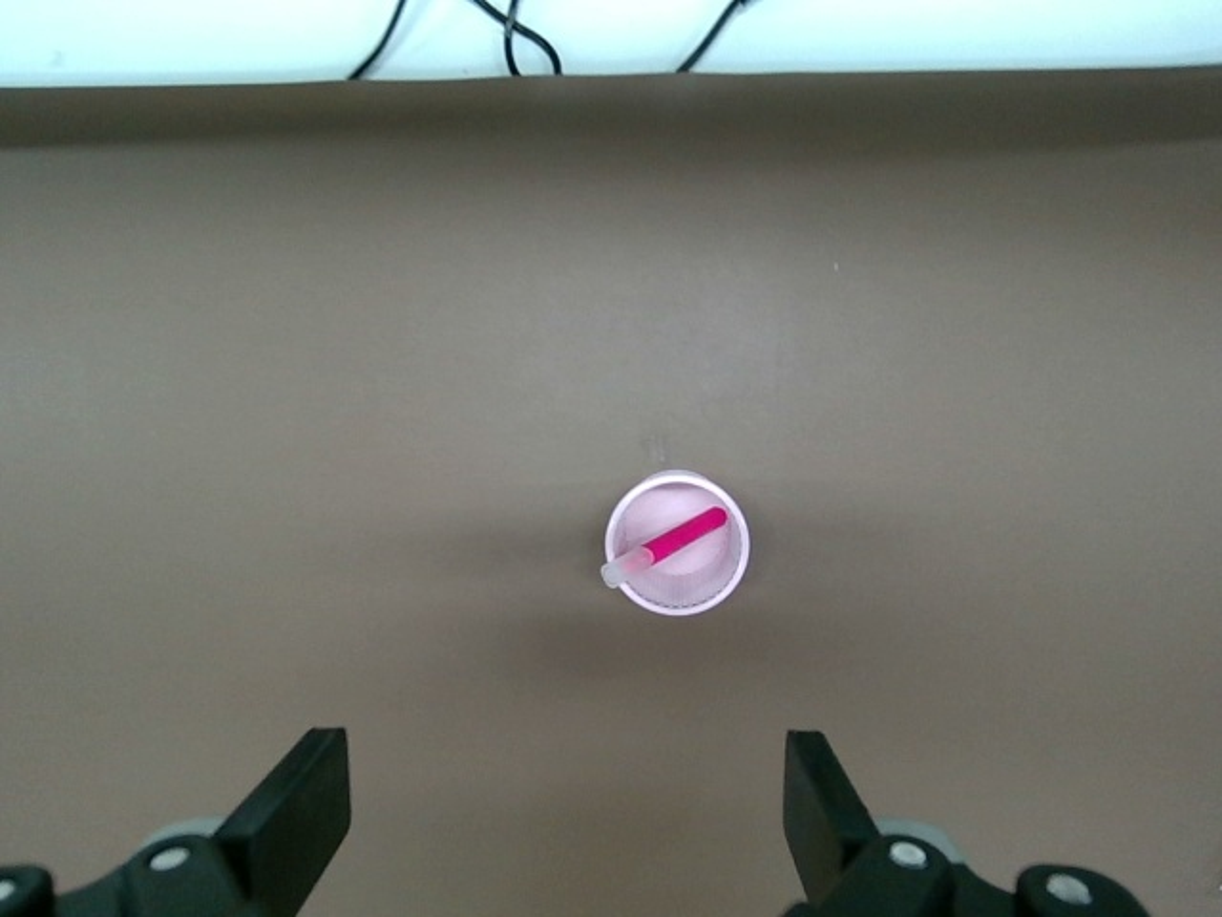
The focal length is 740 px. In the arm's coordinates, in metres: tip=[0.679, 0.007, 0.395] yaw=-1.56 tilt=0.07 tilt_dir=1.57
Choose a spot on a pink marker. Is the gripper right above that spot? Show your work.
Pink marker: pixel (711, 520)
Where the gripper would land: (636, 511)
Gap right in the image ≈ 0.052 m
Gap up in the image ≈ -0.008 m
Image right, in the arm's axes = (cos(yaw), sin(yaw)) = (cos(-1.56), sin(-1.56)) = (0.011, -1.000)
Image up, in the arm's axes = (-sin(yaw), cos(yaw)) = (1.000, 0.011)
Move = gap right × image right + gap up × image up = 0.052 × (0.011, -1.000) + (-0.008) × (1.000, 0.011) = (-0.007, -0.052) m
New position = tip + move = (0.679, 0.007) + (-0.007, -0.052) = (0.672, -0.045) m
Length of the move = √((-0.007)² + (-0.052)²) = 0.052 m
Lined up (within 0.02 m)? 0.052 ≥ 0.02, so no
